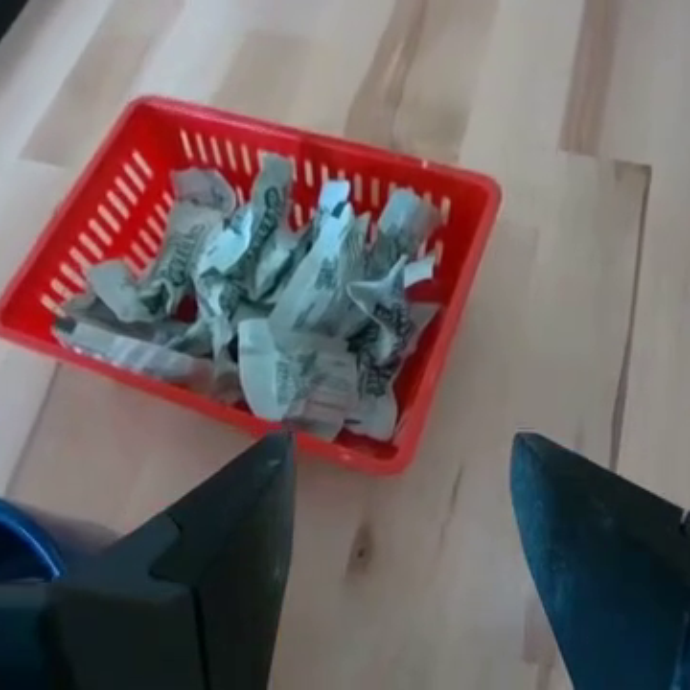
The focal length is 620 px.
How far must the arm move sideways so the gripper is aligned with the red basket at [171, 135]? Left by 84mm
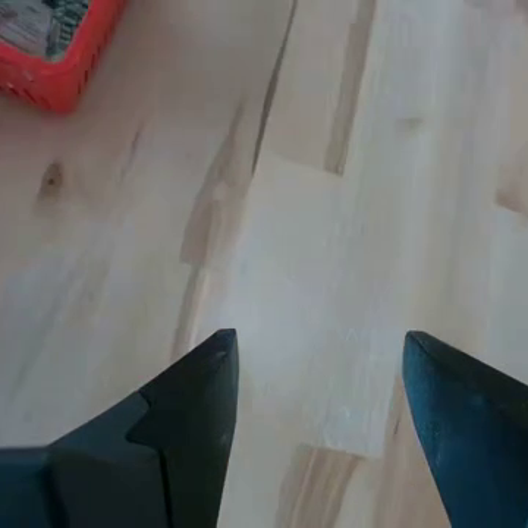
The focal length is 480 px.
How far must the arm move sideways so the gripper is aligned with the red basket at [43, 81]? Left by 94mm
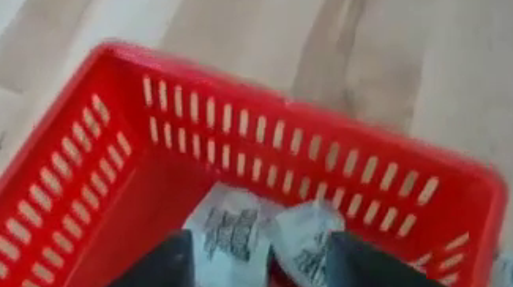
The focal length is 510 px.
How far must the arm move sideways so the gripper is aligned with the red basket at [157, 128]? Left by 36mm
